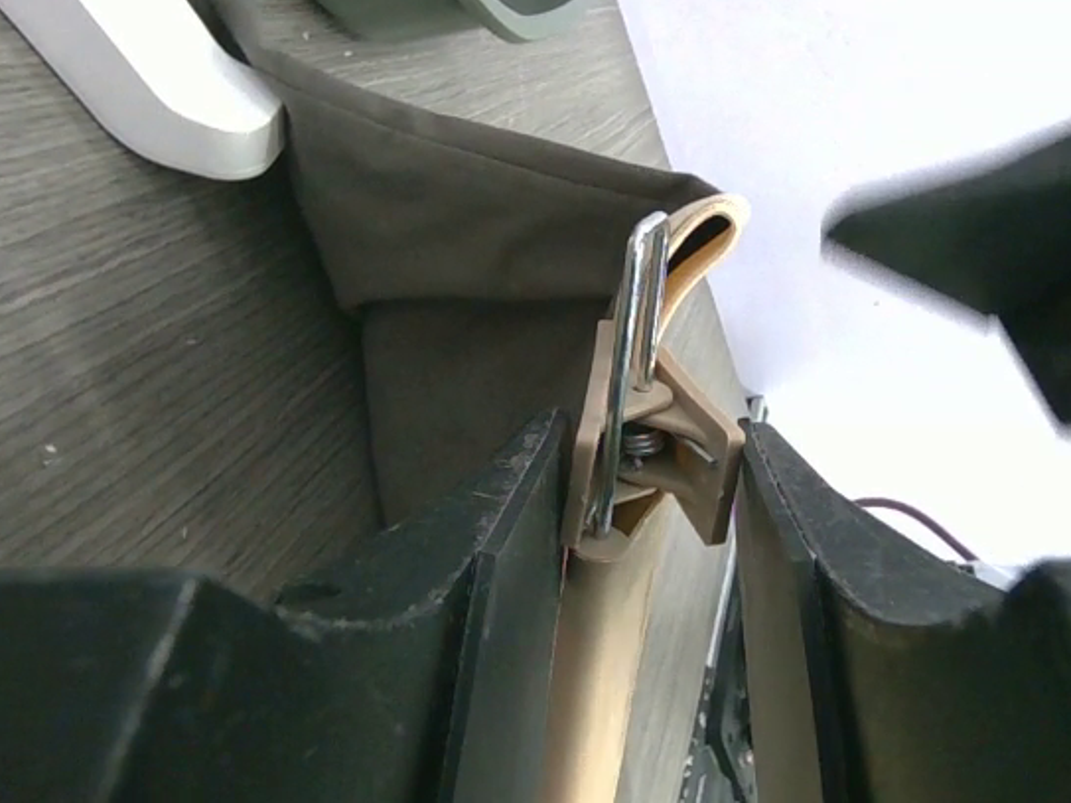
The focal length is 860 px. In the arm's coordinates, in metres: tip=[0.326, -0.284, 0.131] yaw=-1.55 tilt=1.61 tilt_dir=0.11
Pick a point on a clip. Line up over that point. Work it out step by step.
Clip: pixel (657, 442)
Where the gripper would land: (646, 436)
Offset right in the picture ≈ -0.001 m
Offset up in the picture ≈ -0.003 m
Picture right, in the arm's axes = (cos(yaw), sin(yaw)) = (cos(-1.55), sin(-1.55)) = (0.021, -1.000)
Picture up, in the arm's axes = (-sin(yaw), cos(yaw)) = (1.000, 0.021)
Move = offset right × picture right + offset up × picture up = -0.001 × (0.021, -1.000) + (-0.003) × (1.000, 0.021) = (-0.003, 0.001) m
Goal = tip + move = (0.326, -0.284) + (-0.003, 0.001) = (0.323, -0.283) m
Distance to move = √((-0.003)² + 0.001²) = 0.003 m
Lined up before the move (within 0.02 m)? 0.003 < 0.02, so yes
